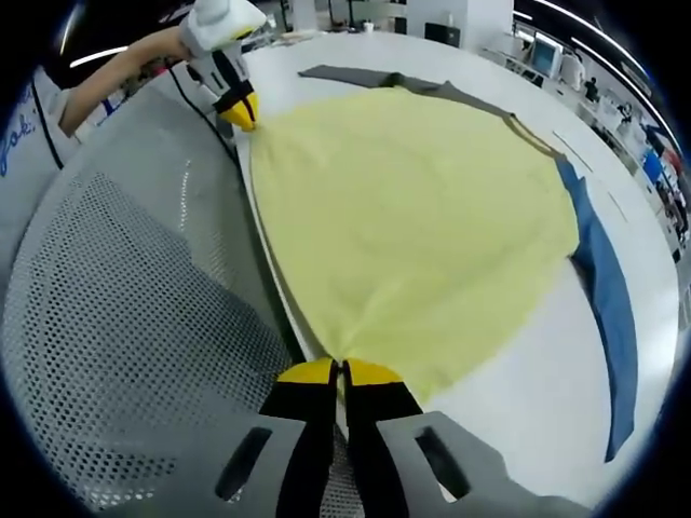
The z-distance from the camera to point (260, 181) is 20.6 centimeters.
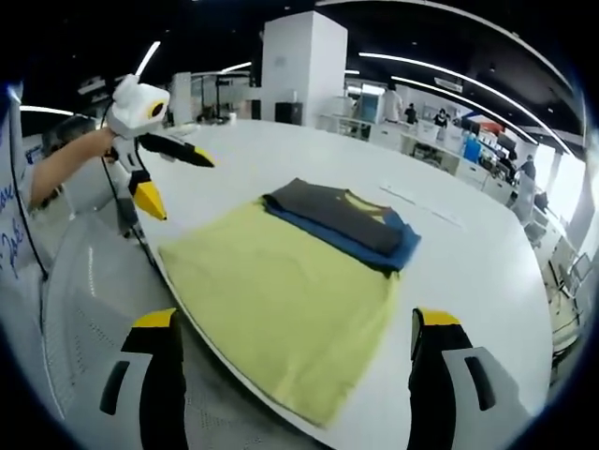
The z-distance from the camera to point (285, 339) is 20.2 centimeters.
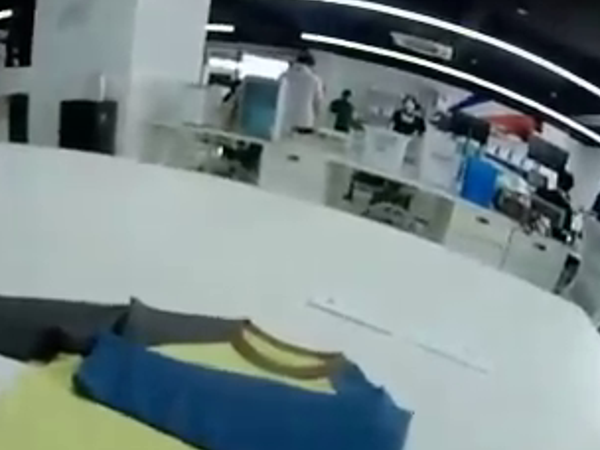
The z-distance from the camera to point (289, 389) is 39.1 centimeters.
